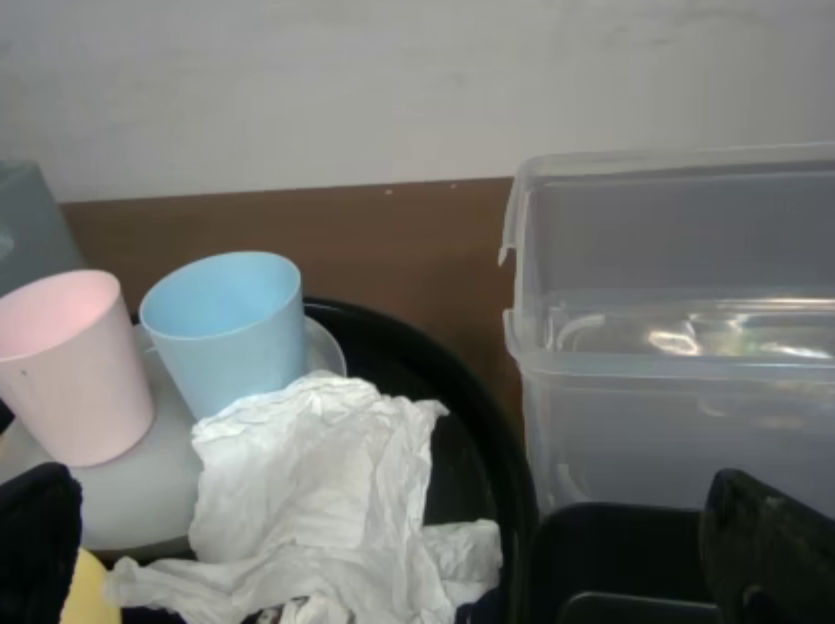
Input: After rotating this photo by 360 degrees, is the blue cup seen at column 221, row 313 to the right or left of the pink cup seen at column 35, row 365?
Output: right
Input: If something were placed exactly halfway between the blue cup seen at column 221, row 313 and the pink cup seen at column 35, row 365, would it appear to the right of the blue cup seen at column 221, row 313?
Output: no
